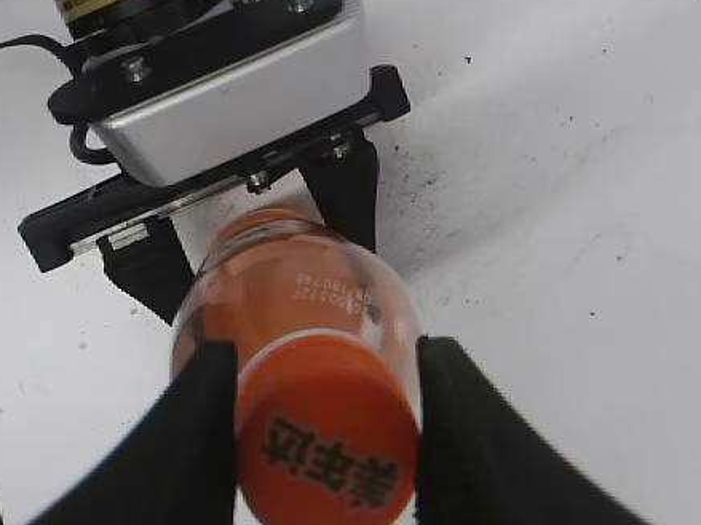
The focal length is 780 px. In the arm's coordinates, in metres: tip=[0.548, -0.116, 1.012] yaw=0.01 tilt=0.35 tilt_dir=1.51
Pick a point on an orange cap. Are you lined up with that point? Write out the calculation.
Orange cap: pixel (328, 460)
Where the gripper would land: (329, 403)
Gap right in the image ≈ -0.001 m
Gap up in the image ≈ -0.005 m
Image right, in the arm's axes = (cos(yaw), sin(yaw)) = (cos(0.01), sin(0.01)) = (1.000, 0.010)
Image up, in the arm's axes = (-sin(yaw), cos(yaw)) = (-0.010, 1.000)
Move = gap right · image right + gap up · image up = -0.001 · (1.000, 0.010) + (-0.005) · (-0.010, 1.000) = (-0.001, -0.005) m
Goal = tip + move = (0.548, -0.116) + (-0.001, -0.005) = (0.547, -0.121) m
Length of the move = √((-0.001)² + (-0.005)²) = 0.005 m
Lined up (within 0.02 m)? 0.005 < 0.02, so yes
